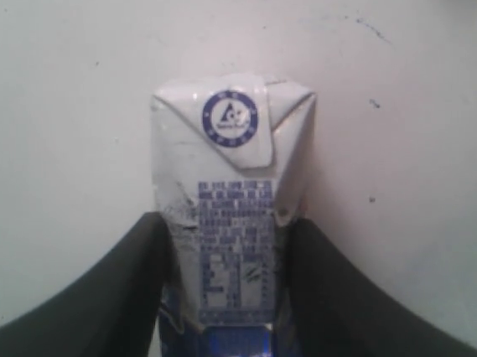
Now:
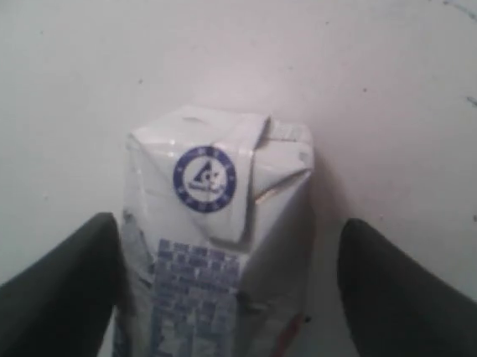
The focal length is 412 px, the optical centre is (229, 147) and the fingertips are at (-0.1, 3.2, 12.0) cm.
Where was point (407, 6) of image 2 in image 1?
[329, 21]
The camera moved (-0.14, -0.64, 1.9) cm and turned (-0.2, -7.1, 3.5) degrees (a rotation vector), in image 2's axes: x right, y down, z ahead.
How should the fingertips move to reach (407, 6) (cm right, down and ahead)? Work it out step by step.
Same point in image 1: (329, 21)
Lens distortion: small
Corrected for the turn = (329, 21) rotated by (0.2, 7.1, -3.5) degrees = (377, 7)
Shift in x = 377 - 407 = -30 px
Pixels from centre = 377 - 229 = 148 px
Depth = (focal length × move right - pixels from centre × move ahead) / shift = (412 × (-0.14) - 148 × 1.9) / (-30) = (-57.68 - 281.2) / (-30) = -338.88 / (-30) = 11.3 cm
Right of the camera = (x - centre x) × depth / focal length = (407 - 229) × 11.3 / 412 = 4.9 cm
Down from the camera = (y - centre y) × depth / focal length = (6 - 147) × 11.3 / 412 = -3.9 cm
Offset = (right, down, depth) - fingertips = (4.9, -3.9, 11.3) - (-0.1, 3.2, 12.0) = (5.0, -7.1, -0.7) cm
Between the fingers? no
